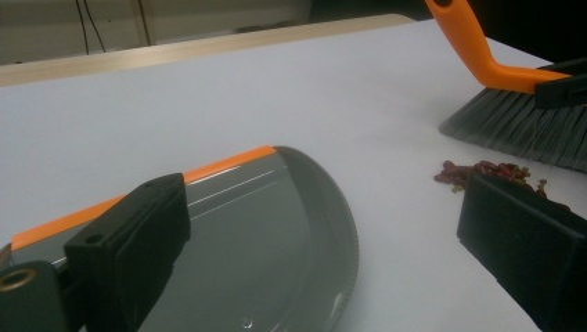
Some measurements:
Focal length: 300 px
Can the camera see the grey bristles right now? Yes or no?
Answer:
Yes.
Depth of the spot at pixel 269,137 from the viewer in m? Roughly is fine. Leave out the unit.
Answer:
0.27
Checking: how far is the dustpan @ 277,228 from my camera right now in m? Roughly is fine. Leave out the unit. If something is missing from the image, reply absent.
Answer:
0.20
